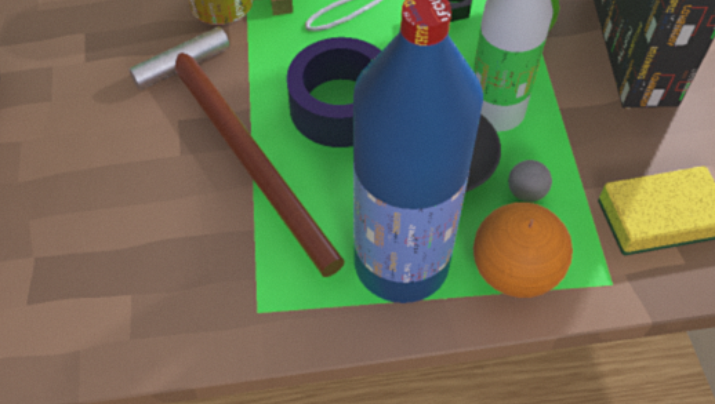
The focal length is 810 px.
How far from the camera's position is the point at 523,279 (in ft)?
2.250

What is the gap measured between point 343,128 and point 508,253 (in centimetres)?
21.6

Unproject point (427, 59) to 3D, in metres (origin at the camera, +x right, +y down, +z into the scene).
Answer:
(0.043, -0.088, 0.511)

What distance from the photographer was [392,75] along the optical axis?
1.719 feet

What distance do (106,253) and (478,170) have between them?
0.367 meters

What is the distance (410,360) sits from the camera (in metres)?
0.711

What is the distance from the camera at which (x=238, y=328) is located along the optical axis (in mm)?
719

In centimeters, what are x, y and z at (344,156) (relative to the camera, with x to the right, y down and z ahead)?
(-1.3, -4.6, 82.3)

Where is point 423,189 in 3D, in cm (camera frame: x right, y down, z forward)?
(4.6, -0.9, 58.3)

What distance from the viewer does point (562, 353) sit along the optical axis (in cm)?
139.4

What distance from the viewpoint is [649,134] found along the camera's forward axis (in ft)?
2.754

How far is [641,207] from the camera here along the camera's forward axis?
756 millimetres

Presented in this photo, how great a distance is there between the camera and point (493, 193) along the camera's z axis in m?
0.799

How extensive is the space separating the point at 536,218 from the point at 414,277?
0.369 feet

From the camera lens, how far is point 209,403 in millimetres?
1339
